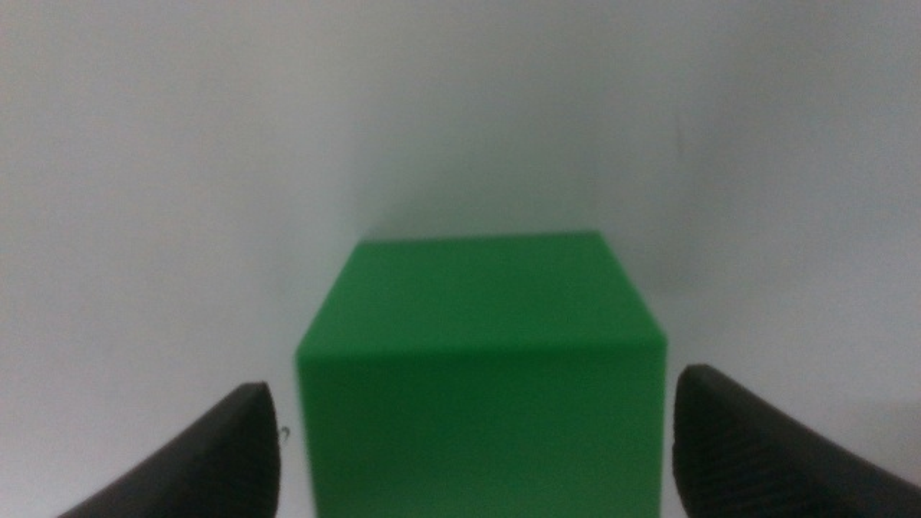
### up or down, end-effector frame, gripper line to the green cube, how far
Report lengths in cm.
Up 2.3 centimetres

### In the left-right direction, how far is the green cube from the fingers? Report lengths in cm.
Left 0.2 centimetres

